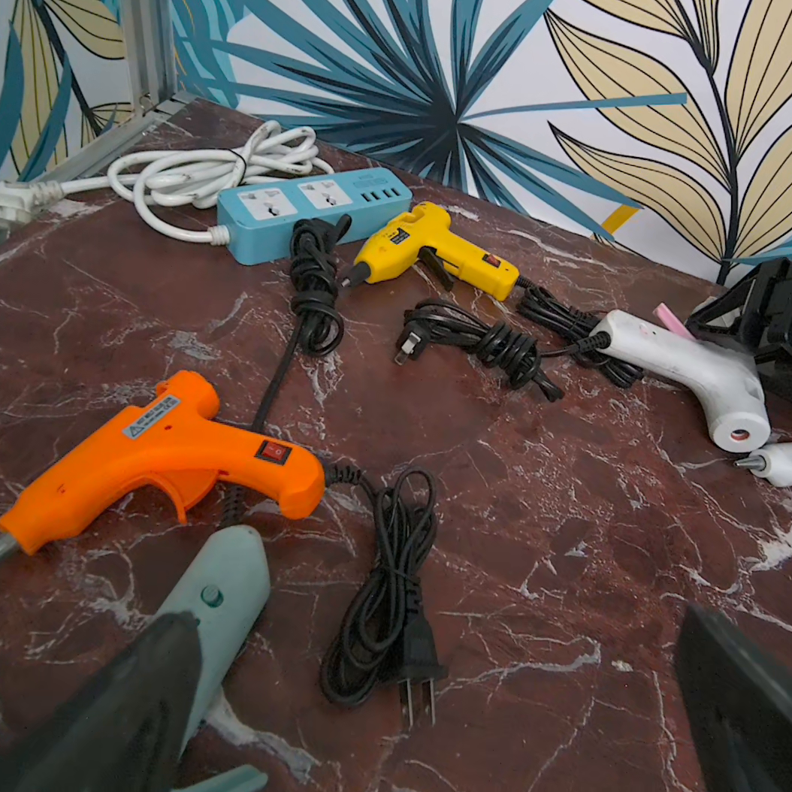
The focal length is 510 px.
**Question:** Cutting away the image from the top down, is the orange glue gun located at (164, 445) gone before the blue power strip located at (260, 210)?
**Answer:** no

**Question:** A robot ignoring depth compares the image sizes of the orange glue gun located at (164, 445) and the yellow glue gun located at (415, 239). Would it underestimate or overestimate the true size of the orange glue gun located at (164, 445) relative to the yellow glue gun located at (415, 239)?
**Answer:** overestimate

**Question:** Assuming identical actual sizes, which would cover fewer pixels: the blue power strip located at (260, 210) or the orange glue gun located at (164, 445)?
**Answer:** the blue power strip

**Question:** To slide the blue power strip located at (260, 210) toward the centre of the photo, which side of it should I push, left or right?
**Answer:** left

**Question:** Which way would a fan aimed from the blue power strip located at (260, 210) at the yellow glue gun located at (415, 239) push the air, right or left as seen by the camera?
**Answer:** right

